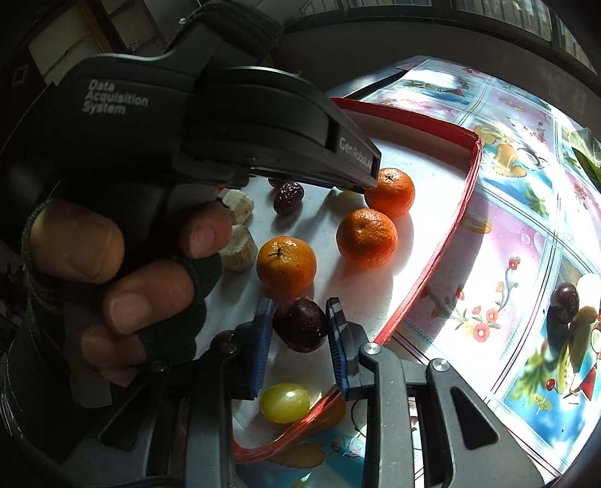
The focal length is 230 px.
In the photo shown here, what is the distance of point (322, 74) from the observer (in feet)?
4.222

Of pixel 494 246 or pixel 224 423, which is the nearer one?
pixel 224 423

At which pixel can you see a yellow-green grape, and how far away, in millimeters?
(286, 402), 95 millimeters

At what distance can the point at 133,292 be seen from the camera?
49 millimetres

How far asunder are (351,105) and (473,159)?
0.152 meters

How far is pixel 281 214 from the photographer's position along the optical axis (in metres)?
0.185

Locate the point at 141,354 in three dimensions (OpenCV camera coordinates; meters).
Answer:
(-0.051, 0.035, 0.057)

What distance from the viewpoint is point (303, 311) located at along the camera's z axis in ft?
0.347

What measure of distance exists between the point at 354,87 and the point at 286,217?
0.282 meters

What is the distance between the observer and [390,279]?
0.134m

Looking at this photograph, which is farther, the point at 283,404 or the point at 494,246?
the point at 494,246

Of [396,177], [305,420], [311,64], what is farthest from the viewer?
[311,64]

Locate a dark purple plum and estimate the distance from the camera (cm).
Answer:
(301, 325), 10.3 cm

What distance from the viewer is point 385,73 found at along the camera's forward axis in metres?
0.325

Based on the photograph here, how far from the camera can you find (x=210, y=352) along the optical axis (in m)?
0.074

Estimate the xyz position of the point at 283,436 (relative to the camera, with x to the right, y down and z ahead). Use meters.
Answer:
(-0.007, 0.089, 0.081)

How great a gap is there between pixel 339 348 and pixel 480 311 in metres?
0.097

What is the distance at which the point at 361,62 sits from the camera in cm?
102.9

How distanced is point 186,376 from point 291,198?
0.477 ft
